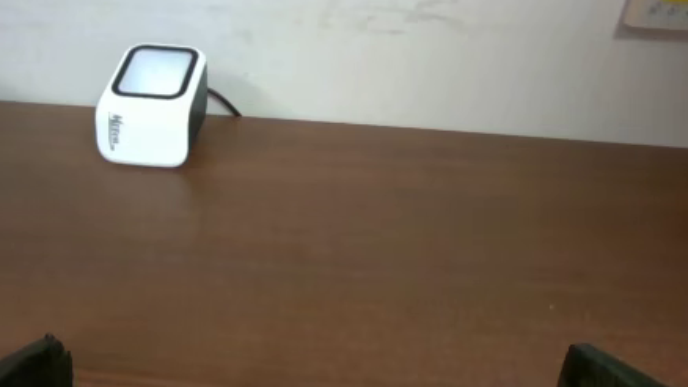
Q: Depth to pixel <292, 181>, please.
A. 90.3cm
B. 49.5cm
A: B
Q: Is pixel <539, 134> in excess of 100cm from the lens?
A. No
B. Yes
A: A
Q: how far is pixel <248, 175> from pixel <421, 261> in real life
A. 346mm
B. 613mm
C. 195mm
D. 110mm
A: C
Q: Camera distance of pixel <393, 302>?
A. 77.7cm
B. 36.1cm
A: B
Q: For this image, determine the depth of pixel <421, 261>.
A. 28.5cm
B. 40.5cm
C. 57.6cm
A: B
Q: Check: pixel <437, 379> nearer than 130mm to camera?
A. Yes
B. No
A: B
